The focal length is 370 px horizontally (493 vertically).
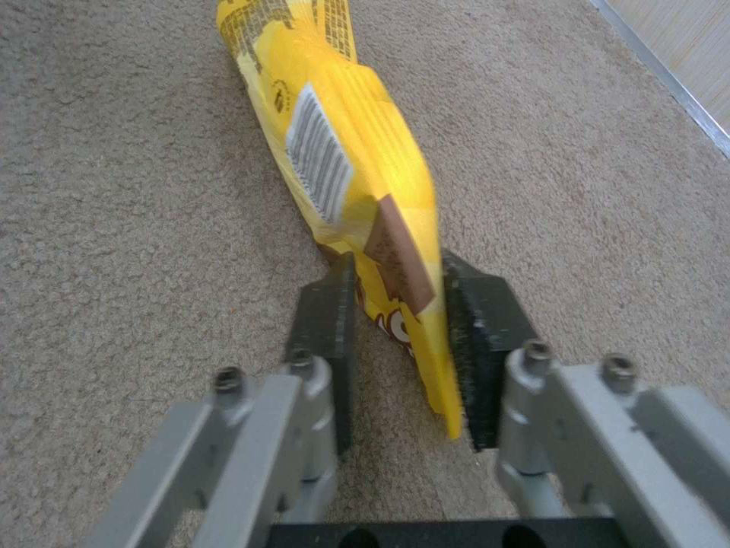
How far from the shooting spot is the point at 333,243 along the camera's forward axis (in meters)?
0.153

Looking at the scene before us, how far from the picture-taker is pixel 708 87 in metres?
0.388

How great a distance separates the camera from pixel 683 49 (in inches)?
15.69
